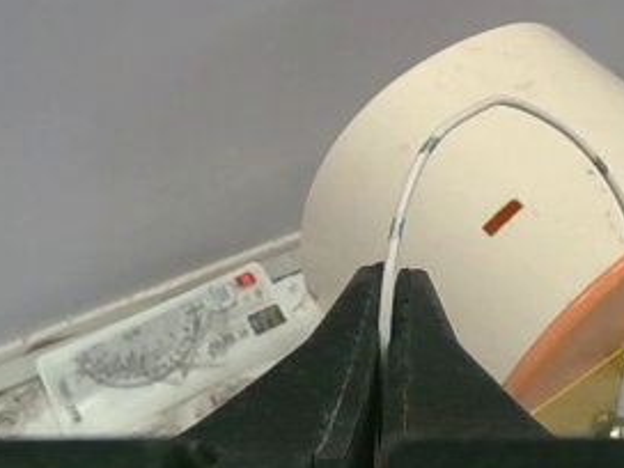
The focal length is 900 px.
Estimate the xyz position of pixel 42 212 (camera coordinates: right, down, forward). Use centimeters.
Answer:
(-17.1, -1.5, 60.5)

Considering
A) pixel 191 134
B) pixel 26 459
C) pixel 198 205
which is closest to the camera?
pixel 26 459

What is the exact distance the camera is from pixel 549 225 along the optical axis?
0.420 metres

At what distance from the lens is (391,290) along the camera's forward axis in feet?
0.431

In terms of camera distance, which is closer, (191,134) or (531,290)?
(531,290)

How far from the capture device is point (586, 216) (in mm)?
416

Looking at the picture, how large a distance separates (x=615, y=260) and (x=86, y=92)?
0.320 m

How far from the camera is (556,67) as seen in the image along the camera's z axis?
0.488 m

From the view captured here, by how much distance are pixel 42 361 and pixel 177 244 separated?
12.4 cm

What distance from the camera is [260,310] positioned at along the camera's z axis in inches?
27.14

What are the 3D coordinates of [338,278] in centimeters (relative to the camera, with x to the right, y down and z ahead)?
(1.6, 2.5, 52.0)

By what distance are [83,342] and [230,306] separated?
107 millimetres

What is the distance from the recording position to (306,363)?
10.3 centimetres

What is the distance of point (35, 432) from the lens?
646mm

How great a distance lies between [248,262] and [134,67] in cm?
21.9

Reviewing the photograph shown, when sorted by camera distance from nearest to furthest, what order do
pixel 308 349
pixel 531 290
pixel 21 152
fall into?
pixel 308 349 < pixel 531 290 < pixel 21 152

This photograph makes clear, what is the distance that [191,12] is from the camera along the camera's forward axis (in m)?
0.529

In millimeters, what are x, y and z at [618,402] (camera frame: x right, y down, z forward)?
(179, 99, 514)

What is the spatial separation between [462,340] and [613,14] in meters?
0.396

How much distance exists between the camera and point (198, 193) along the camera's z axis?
65.2 cm

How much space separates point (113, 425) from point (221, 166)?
7.51 inches

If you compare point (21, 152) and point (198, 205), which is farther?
point (198, 205)
